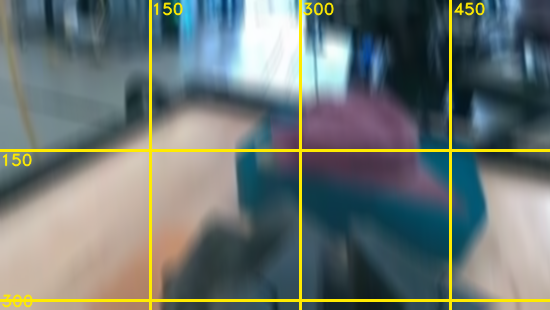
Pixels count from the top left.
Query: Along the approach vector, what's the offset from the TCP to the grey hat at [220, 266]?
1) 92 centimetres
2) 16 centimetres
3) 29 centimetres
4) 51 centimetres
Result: 2
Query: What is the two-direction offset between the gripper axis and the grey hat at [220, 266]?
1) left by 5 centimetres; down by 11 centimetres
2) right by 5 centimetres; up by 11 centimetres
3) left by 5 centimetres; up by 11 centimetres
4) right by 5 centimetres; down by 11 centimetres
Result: 1
